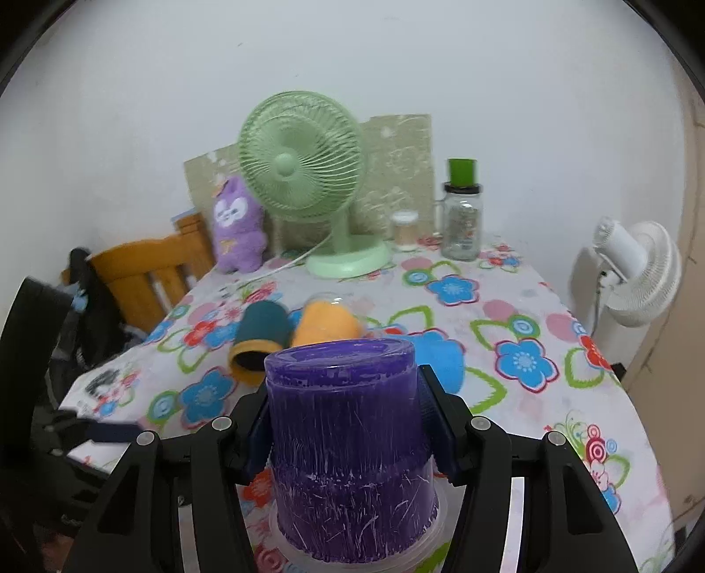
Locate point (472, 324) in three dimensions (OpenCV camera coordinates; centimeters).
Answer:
(15.9, 3.0, 32.7)

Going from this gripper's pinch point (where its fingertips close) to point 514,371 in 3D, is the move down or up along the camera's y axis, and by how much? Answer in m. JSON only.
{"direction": "down", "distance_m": 0.040}

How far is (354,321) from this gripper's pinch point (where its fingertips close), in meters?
0.162

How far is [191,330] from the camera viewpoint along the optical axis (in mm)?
407

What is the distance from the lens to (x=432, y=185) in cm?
54.2

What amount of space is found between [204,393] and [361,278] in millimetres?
315

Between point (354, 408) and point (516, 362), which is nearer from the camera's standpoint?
point (354, 408)

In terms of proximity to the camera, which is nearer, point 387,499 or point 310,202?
point 387,499

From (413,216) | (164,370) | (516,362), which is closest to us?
(516,362)

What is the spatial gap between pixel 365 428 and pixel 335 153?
0.347 metres

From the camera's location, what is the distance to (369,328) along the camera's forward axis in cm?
35.6

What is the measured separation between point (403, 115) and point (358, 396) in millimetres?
584

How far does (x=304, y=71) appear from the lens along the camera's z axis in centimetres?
42.0

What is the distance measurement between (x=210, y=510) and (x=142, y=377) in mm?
401

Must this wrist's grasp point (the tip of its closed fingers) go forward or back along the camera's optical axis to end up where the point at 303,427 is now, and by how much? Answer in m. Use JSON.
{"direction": "back", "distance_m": 0.057}

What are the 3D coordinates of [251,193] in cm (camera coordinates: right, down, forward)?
(-17.1, -18.8, 42.4)

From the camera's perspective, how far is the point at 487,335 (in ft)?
1.003

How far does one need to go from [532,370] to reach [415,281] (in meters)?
0.241

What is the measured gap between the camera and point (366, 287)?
0.445 metres

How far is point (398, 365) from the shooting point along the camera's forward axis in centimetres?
7.9

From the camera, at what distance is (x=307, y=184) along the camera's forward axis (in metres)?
0.359

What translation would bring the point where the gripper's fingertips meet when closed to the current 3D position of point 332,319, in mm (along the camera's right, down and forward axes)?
(-19, -18, 148)

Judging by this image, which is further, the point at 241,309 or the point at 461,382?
the point at 241,309

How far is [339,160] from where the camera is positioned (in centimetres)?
33.6

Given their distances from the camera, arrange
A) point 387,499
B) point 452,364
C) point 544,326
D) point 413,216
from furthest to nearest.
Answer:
1. point 413,216
2. point 544,326
3. point 452,364
4. point 387,499

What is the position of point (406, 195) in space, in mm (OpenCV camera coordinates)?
(125, -237, 560)

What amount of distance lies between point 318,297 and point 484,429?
1.256ft
